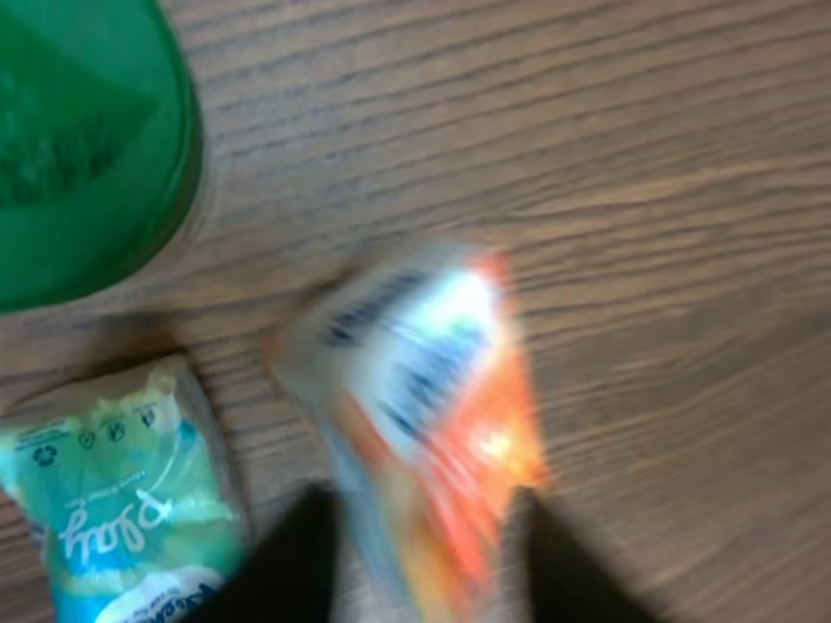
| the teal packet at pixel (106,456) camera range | 5.5 inches |
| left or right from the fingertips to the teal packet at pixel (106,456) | left |
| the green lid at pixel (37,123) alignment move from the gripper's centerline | left by 2.3 inches and up by 2.4 inches |
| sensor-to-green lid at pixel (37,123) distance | 3.3 inches |
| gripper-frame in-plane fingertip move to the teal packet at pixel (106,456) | left by 3.1 inches and down by 0.8 inches |
